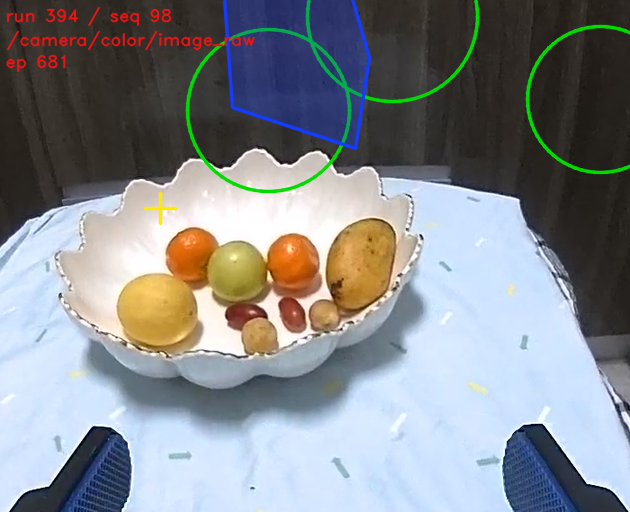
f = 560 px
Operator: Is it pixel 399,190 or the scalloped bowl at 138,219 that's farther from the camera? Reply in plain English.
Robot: Of the pair pixel 399,190 and the scalloped bowl at 138,219, the one farther out is pixel 399,190.
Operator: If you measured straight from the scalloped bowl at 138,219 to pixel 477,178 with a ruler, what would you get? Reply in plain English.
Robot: A straight line from the scalloped bowl at 138,219 to pixel 477,178 would be 484 mm long.
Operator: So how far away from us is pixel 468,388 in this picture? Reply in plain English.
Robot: The range from the camera to pixel 468,388 is 353 mm.
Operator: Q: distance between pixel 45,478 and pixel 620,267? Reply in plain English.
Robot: The segment joining pixel 45,478 and pixel 620,267 has a length of 879 mm.
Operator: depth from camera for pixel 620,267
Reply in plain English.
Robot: Measured from the camera, pixel 620,267 is 836 mm away.
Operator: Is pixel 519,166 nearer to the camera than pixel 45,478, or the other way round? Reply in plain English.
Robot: Depth-wise, of pixel 45,478 and pixel 519,166, the nearer is pixel 45,478.
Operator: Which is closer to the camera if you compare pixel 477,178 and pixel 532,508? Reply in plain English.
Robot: In this photo, of pixel 477,178 and pixel 532,508, the one closer to the camera is pixel 532,508.
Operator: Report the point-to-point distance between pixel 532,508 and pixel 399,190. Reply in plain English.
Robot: The real-world distance between pixel 532,508 and pixel 399,190 is approximately 521 mm.
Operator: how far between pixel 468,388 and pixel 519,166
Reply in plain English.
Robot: distance from pixel 468,388 to pixel 519,166 is roughly 490 mm
